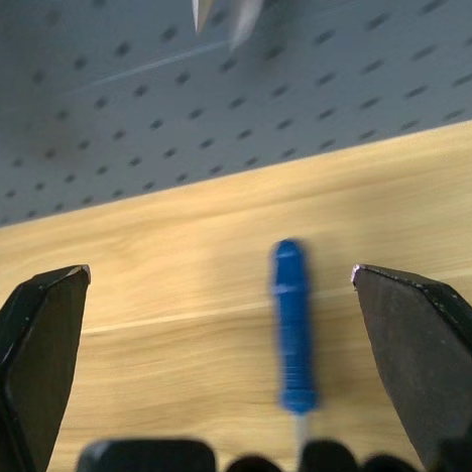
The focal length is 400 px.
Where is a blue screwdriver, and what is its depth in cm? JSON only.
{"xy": [299, 398], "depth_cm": 17.5}
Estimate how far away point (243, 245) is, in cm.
24.0
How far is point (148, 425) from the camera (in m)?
0.211
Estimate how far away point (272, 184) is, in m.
0.256
